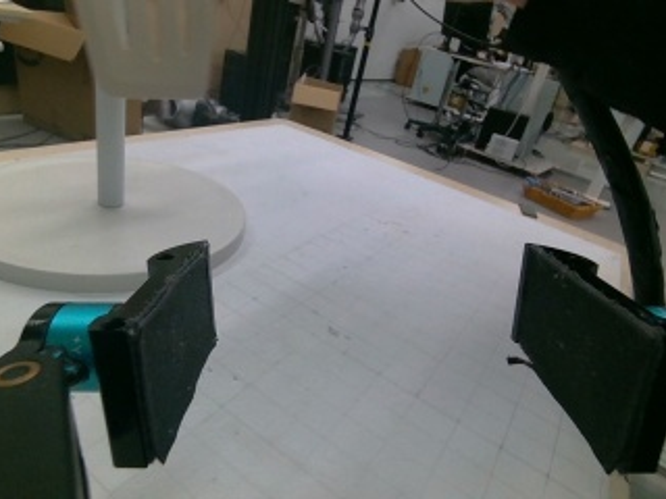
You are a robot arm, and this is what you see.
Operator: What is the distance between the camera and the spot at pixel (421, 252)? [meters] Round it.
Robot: about 0.42 m
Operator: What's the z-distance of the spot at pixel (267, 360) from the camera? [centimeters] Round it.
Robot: about 25 cm
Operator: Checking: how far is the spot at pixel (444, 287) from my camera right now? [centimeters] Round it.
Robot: about 37 cm
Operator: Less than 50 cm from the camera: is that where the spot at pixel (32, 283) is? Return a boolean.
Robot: true
